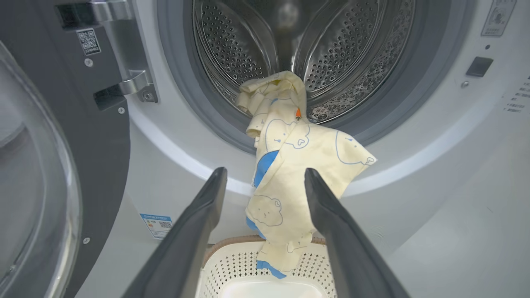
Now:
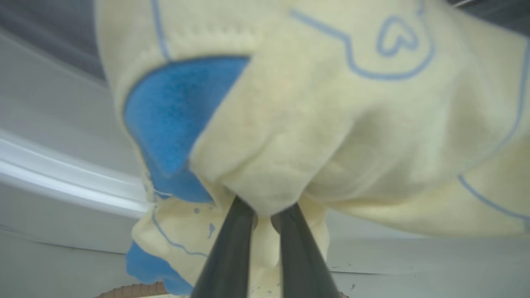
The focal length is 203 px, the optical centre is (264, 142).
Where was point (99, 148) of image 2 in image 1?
[236, 171]
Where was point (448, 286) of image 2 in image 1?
[440, 265]
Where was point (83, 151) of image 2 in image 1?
[231, 172]
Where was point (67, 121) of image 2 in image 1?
[231, 162]
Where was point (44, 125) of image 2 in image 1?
[223, 164]
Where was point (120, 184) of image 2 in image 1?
[239, 184]
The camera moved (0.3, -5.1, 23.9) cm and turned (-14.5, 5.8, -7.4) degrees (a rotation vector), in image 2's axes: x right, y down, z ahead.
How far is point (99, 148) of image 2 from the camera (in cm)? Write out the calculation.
Match in image 1: (236, 171)
Lens distortion: small
With the camera's turn undone = (236, 171) rotated by (14.5, -5.8, 7.4) degrees = (214, 114)
Parallax in x = 214 - 99 = 115 px
Pixels from centre = 214 - 264 = -50 px
Depth = (focal length × move right - pixels from centre × move ahead) / parallax = (203 × 0.3 - (-50) × 23.9) / 115 = (60.9 - (-1195)) / 115 = 1255.9 / 115 = 10.9 cm
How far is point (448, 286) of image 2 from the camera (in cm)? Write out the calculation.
Match in image 1: (440, 265)
Lens distortion: too large to triangulate
Estimated depth ≈ 36.8 cm
